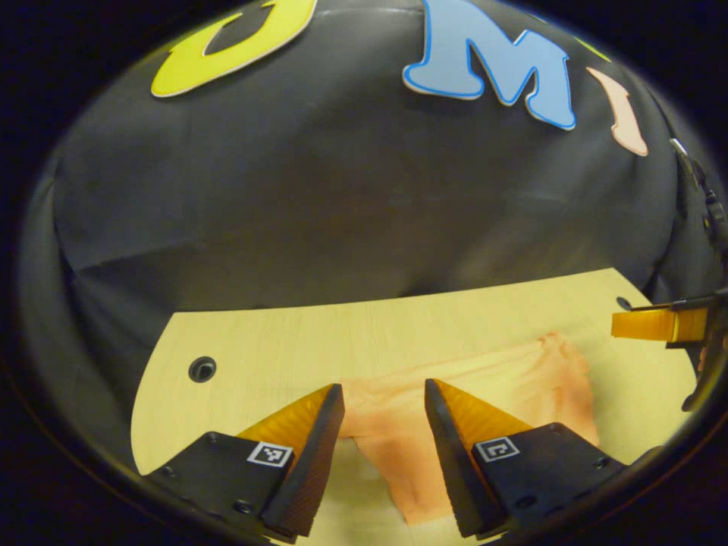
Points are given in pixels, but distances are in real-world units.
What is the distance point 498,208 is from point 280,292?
1.509ft

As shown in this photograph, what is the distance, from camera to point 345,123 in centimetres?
29.0

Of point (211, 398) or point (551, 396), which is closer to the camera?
point (551, 396)

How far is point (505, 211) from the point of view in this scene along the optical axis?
39.8cm

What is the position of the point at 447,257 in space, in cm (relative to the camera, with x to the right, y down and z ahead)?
(16.2, -3.5, 45.3)

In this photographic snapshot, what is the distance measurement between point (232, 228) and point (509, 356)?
0.529 m

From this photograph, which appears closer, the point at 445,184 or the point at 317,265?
the point at 445,184

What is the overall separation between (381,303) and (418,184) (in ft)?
0.898

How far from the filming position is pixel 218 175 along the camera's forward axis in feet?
1.010

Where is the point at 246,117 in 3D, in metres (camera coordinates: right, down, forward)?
(-0.180, -0.264, 0.261)

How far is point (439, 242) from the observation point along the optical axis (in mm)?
430

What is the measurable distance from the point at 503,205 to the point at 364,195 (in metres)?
0.264

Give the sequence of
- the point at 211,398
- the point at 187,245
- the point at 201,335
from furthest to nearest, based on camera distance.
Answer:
1. the point at 201,335
2. the point at 187,245
3. the point at 211,398

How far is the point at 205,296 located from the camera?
1.436 ft

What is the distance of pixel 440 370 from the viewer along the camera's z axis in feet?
1.097

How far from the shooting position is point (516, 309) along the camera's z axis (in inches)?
17.34

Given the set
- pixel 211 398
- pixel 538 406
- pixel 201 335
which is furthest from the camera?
pixel 201 335

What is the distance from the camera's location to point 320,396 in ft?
0.439

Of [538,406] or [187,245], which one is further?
[187,245]

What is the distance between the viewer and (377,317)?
0.462 m

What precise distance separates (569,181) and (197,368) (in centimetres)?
88.8

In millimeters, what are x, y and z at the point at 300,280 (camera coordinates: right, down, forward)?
(-120, 17, 447)

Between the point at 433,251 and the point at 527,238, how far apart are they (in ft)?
0.754
